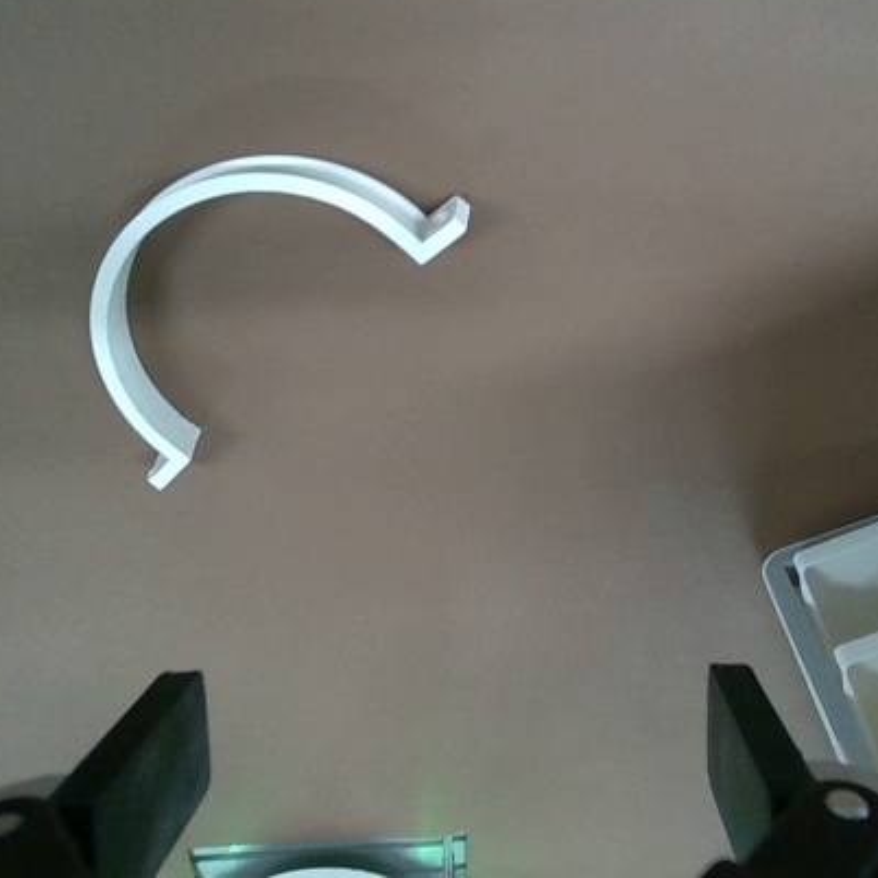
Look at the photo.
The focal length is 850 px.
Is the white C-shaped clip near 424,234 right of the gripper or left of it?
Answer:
Looks like left.
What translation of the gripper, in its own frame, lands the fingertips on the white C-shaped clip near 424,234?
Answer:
Move 2.7 centimeters to the left, 9.8 centimeters up and 19.0 centimeters forward.
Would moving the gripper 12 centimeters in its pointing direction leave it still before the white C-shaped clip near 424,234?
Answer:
yes
